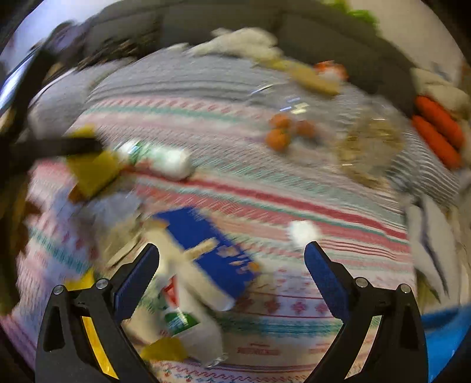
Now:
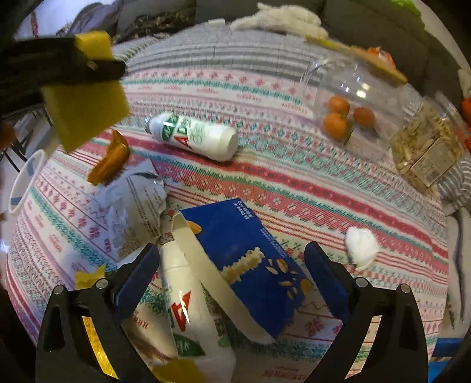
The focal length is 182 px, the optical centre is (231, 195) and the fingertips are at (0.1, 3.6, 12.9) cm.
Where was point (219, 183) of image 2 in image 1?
[179, 197]
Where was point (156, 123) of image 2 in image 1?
[123, 150]
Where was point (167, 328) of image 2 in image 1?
[147, 317]
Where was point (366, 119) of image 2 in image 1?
[307, 131]
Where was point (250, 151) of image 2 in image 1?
[203, 169]
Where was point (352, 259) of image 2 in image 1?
[297, 246]
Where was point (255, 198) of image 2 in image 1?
[209, 205]
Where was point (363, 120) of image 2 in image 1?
[304, 132]
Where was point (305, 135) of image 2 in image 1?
[251, 151]
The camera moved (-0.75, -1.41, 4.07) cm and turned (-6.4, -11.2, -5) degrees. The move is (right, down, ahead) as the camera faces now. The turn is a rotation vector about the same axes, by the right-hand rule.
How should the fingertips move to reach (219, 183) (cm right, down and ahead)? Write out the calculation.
Match in image 1: (179, 197)
Lens distortion: small
Without the rotation = (179, 197) rotated by (6.4, 11.2, 5) degrees = (217, 174)
Parallax in y = 174 − 183 = -9 px, too small to triangulate
Depth ≈ 17.7 cm
Right of the camera = (x − centre x) × depth / focal length = (219 − 231) × 17.7 / 182 = -1.2 cm
Down from the camera = (y − centre y) × depth / focal length = (183 − 195) × 17.7 / 182 = -1.2 cm
Offset = (right, down, depth) − fingertips = (-1.2, -1.2, 17.7) − (0.1, 3.6, 12.9) = (-1.3, -4.8, 4.8) cm
Between the fingers? no
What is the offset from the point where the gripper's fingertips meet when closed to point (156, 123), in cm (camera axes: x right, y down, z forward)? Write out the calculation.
Match in image 1: (123, 150)
Lens distortion: too large to triangulate
Depth ≈ 18.4 cm
Right of the camera ≈ -8.7 cm
Down from the camera ≈ -8.3 cm
Offset = (right, down, depth) − fingertips = (-8.7, -8.3, 18.4) − (0.1, 3.6, 12.9) = (-8.8, -11.9, 5.5) cm
Between the fingers? no
